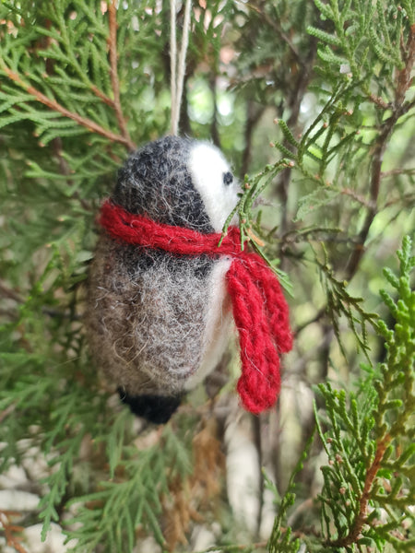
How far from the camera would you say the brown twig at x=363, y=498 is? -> 19.5 centimetres.
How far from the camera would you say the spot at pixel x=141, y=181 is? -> 21.4 centimetres.
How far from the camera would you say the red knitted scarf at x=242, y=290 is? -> 21.3 centimetres.
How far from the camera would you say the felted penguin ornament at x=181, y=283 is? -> 21.2 centimetres.
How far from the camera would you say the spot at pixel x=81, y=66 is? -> 23.5 centimetres.
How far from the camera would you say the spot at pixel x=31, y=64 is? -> 23.8 centimetres.
